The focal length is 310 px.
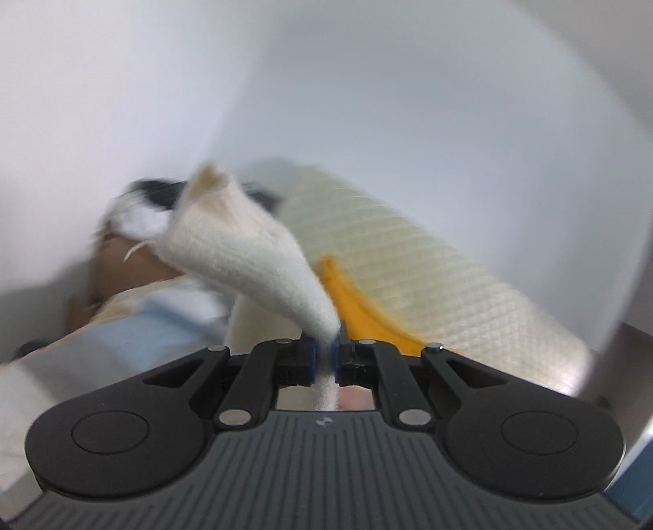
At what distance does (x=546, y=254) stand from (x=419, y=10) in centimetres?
131.4

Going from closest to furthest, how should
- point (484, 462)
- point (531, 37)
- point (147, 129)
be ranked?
point (484, 462)
point (147, 129)
point (531, 37)

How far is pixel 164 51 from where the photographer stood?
0.697 metres

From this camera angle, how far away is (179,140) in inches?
41.57

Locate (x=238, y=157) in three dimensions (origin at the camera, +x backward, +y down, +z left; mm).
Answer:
(-1253, -431, 383)

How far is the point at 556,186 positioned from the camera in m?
1.122

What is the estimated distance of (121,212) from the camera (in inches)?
32.16

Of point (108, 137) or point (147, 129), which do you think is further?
point (147, 129)

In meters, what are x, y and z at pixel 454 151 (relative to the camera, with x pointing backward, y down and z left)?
(-1.164, -0.446, -0.544)

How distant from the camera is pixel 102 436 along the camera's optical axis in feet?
0.144

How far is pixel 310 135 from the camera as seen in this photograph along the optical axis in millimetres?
1215

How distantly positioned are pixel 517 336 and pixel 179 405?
137.5cm

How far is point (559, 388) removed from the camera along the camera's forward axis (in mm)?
1094

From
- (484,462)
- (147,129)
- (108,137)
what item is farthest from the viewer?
(147,129)

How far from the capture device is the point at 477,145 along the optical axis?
3.769 ft

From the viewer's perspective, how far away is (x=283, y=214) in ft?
3.772

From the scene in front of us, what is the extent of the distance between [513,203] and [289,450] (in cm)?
141.6

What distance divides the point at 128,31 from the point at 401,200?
1148 mm

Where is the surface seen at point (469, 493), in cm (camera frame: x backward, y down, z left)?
(-3.6, 4.1, -2.5)

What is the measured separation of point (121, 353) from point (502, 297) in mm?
1268

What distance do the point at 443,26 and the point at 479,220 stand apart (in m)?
0.951

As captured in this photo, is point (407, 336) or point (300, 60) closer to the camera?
point (407, 336)

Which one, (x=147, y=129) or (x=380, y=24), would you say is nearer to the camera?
(x=147, y=129)
